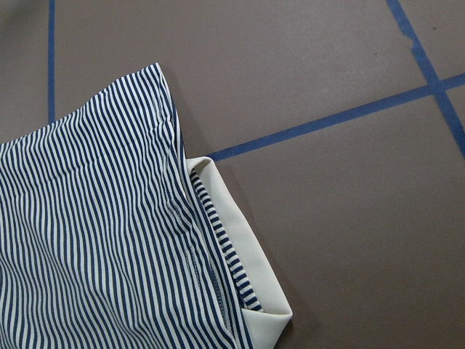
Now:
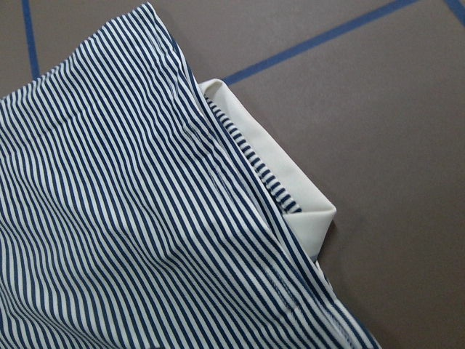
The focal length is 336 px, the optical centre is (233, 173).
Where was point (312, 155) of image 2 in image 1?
[283, 249]
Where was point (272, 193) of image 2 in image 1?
[237, 284]
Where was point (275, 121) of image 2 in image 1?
[255, 206]
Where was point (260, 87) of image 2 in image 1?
[246, 168]
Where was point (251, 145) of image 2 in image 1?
[226, 230]
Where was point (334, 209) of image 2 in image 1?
[291, 314]
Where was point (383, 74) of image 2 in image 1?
[366, 176]
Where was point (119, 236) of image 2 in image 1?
[98, 297]
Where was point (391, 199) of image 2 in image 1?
[350, 310]
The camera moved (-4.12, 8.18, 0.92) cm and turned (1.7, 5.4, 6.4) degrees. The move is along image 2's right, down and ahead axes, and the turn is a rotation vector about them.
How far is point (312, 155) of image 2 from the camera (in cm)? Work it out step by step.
In image 1: (283, 249)
Lens distortion: small
With the camera's turn undone = (283, 249) rotated by (-1.7, -5.4, -6.4) degrees = (260, 254)
Parallax in y = 254 - 155 = 99 px
Pixels from centre = 254 - 173 = 81 px
Depth = (focal length * move down - pixels from centre * move ahead) / parallax = (336 * 8.18 - 81 * 0.92) / 99 = (2748.48 - 74.52) / 99 = 2673.96 / 99 = 27.0 cm
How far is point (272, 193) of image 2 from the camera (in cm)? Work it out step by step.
In image 1: (237, 284)
Lens distortion: small
With the camera's turn undone = (237, 284) rotated by (-1.7, -5.4, -6.4) degrees = (218, 296)
Parallax in y = 296 - 193 = 103 px
Pixels from centre = 296 - 173 = 123 px
Depth = (focal length * move down - pixels from centre * move ahead) / parallax = (336 * 8.18 - 123 * 0.92) / 103 = (2748.48 - 113.16) / 103 = 2635.32 / 103 = 25.6 cm
